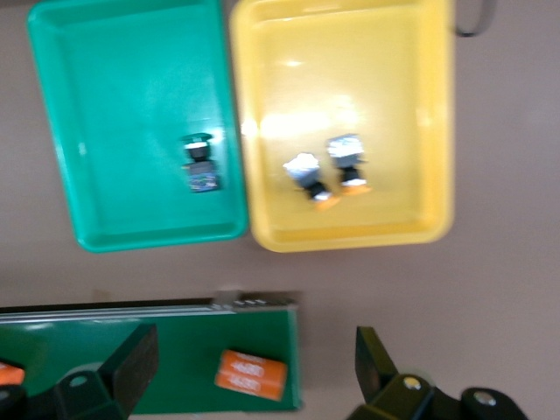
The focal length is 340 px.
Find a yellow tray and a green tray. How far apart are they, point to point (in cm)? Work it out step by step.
Yellow tray: at (327, 69), depth ≈ 44.7 cm
Green tray: at (133, 70), depth ≈ 46.0 cm
Offset in the image plane ≈ 26.4 cm
Depth offset = 46.0 − 44.7 = 1.3 cm
Distance = √(offset in the image plane² + depth offset²) = √(26.4² + 1.3²) = 26.4 cm
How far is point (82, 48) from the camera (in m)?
0.46
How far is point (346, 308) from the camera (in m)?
0.51
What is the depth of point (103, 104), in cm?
47.0
